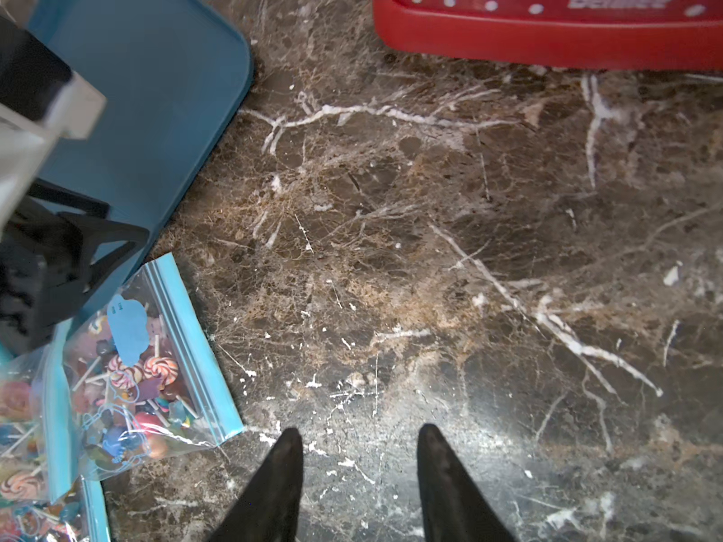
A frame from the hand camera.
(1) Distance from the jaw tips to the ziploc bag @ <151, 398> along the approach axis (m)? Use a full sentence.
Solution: In the pointing direction, the distance still to close between the jaws and the ziploc bag @ <151, 398> is 0.121 m.
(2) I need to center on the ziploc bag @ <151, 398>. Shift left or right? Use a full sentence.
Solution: In the photo, the ziploc bag @ <151, 398> is found to the left of the gripper.
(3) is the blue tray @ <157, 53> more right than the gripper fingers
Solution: no
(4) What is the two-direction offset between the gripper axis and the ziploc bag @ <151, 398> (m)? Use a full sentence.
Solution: The alignment correction needed for the ziploc bag @ <151, 398> in the gripper's own frame is 0.178 m to the left and 0.119 m down.
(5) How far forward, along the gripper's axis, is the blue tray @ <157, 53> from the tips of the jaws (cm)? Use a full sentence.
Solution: Measured along the approach axis, the fingertips are short of the blue tray @ <157, 53> by 27.5 cm.
